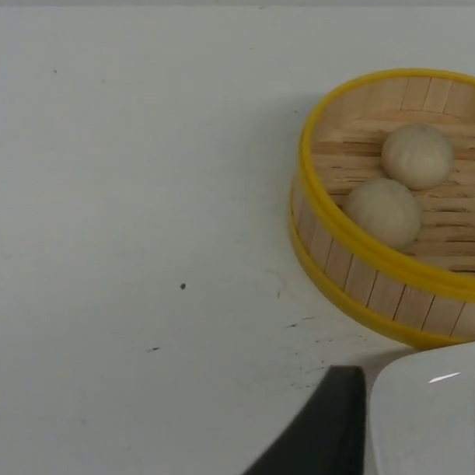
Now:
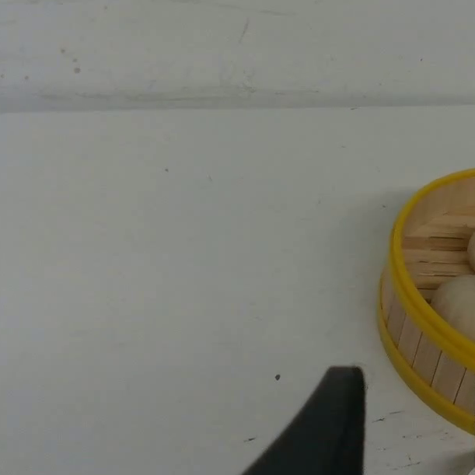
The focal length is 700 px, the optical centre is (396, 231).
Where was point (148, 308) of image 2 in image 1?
[38, 218]
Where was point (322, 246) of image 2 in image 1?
[229, 152]
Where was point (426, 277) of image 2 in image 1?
[339, 182]
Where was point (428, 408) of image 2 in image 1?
[341, 313]
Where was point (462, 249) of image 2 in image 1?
[376, 154]
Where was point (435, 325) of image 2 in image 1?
[346, 229]
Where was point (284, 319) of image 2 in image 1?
[189, 228]
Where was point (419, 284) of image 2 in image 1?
[331, 190]
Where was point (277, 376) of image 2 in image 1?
[182, 286]
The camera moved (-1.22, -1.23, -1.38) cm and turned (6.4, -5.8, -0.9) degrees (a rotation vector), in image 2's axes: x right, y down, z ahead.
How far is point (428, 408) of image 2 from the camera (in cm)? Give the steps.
Same point in image 1: (341, 313)
Lens distortion: small
Corrected for the turn = (341, 313) rotated by (-6.4, 5.8, 0.9) degrees = (410, 393)
Shift in x = 410 - 428 = -18 px
Pixels from centre = 410 - 396 = 14 px
Depth = (focal length * move right - pixels from centre * move ahead) / shift = (700 * (-1.22) - 14 * (-1.38)) / (-18) = (-854 - (-19.32)) / (-18) = -834.68 / (-18) = 46.4 cm
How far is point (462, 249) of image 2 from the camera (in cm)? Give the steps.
Same point in image 1: (376, 154)
Lens distortion: small
Corrected for the turn = (376, 154) rotated by (-6.4, 5.8, 0.9) degrees = (448, 233)
Shift in y = 233 - 249 = -16 px
Pixels from centre = 233 - 231 = 2 px
Depth = (focal length * move down - pixels from centre * move ahead) / shift = (700 * (-1.23) - 2 * (-1.38)) / (-16) = (-861 - (-2.76)) / (-16) = -858.24 / (-16) = 53.6 cm
